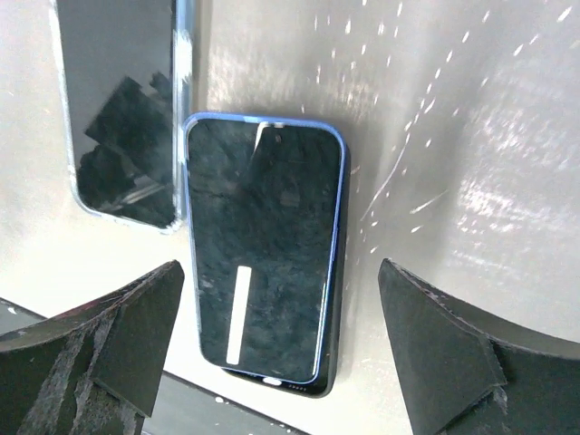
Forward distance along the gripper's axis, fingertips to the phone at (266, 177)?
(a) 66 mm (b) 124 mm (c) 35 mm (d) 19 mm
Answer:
c
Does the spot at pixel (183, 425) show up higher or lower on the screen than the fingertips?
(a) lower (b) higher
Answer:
a
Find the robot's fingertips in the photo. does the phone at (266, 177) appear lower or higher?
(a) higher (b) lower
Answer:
a
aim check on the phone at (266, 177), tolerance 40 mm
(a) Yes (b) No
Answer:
a
